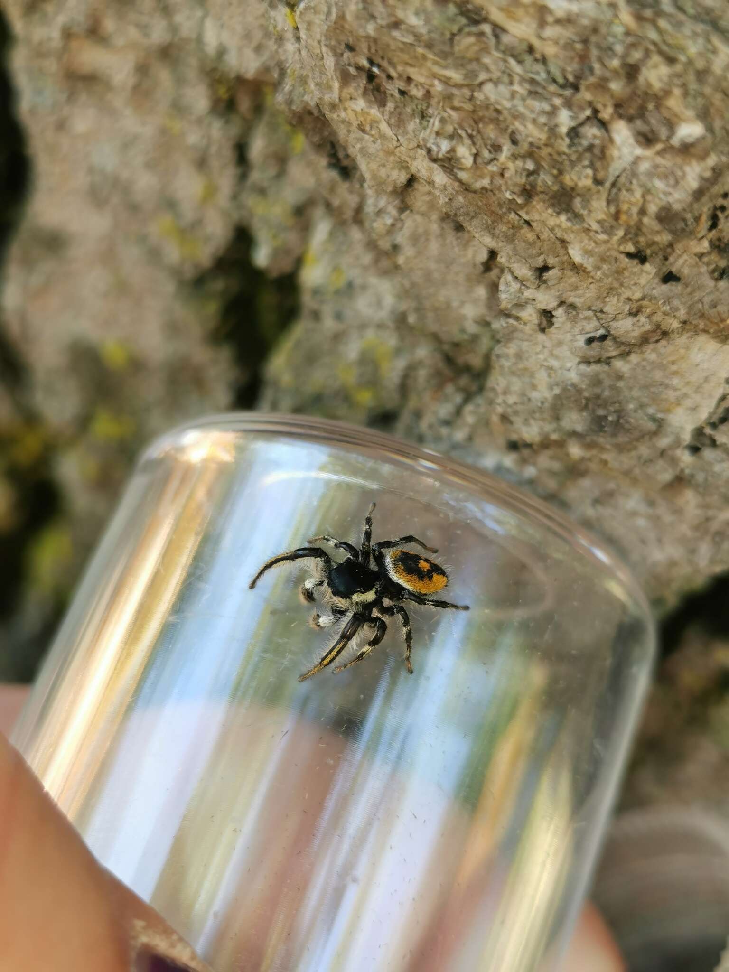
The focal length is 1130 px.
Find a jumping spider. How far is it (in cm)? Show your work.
Location: (366, 589)
Edges: (249, 585), (447, 577)
Span in pixels = √((447 - 249)² + (585 - 577)²) = 198 px
Physical span ≈ 1.2 cm
Depth = focal length · physical span / span in pixels = 1130 · 1.2 / 198 = 6.8 cm
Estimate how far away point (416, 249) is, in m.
0.06
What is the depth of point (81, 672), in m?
0.06
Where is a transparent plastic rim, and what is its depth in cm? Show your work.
Location: (423, 462)
Edges: (193, 419), (644, 594)
Span in pixels = √((644 - 193)² + (594 - 419)²) = 484 px
Physical span ≈ 2.8 cm
Depth = focal length · physical span / span in pixels = 1130 · 2.8 / 484 = 6.5 cm
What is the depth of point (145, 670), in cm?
6.1
